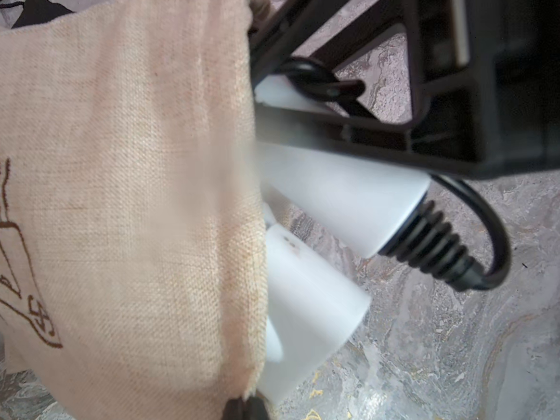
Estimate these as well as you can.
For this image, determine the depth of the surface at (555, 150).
2.7 in

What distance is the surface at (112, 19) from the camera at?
4.6 in

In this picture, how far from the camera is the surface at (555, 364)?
12.7 in

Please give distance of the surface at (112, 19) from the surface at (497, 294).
14.7 in

